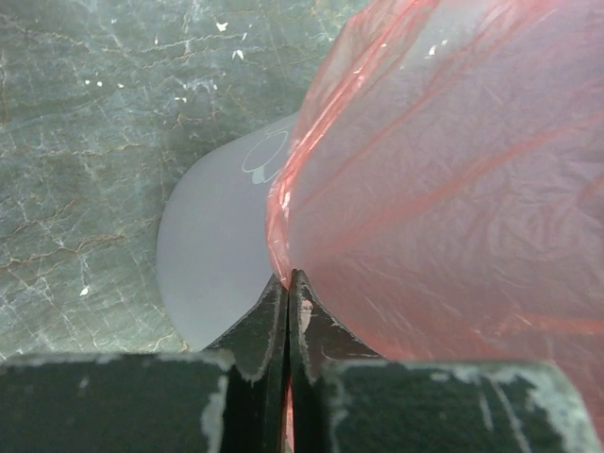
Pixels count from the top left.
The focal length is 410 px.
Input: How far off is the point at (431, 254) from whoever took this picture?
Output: 9.7 cm.
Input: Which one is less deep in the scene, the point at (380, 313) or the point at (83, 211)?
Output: The point at (380, 313).
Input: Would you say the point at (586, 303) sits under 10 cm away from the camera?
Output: Yes.
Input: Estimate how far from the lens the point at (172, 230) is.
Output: 26.6 cm.
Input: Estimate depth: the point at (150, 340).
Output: 27.6 cm.
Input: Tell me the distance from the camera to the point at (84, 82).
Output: 25.1 cm.
